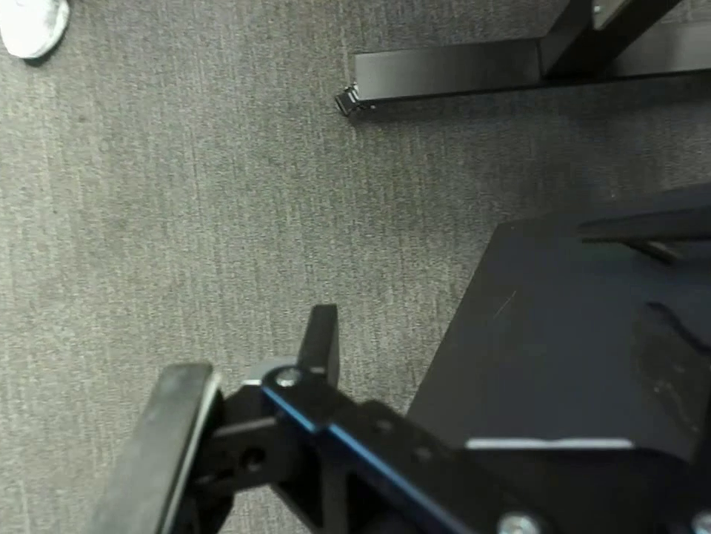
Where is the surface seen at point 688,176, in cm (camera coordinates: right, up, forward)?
(49.4, 13.5, 77.4)

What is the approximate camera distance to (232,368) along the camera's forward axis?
864mm

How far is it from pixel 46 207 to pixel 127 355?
264 mm

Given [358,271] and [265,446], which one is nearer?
[265,446]

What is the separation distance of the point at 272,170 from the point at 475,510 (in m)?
0.812

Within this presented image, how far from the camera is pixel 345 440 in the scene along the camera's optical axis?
8.8cm

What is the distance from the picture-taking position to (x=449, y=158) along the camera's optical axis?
816 millimetres

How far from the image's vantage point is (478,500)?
7.1cm

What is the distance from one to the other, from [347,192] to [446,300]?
22.4 cm

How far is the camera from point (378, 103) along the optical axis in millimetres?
793

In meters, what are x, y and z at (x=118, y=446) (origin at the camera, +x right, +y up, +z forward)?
(-0.374, -0.285, 0.891)

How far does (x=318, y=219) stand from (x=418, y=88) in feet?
0.799

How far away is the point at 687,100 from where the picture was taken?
30.42 inches

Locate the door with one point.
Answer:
[563, 371]

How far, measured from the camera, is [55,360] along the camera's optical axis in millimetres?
897

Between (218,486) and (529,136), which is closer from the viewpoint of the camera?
(218,486)

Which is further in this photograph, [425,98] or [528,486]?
[425,98]

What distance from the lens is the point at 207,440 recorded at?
0.345 ft
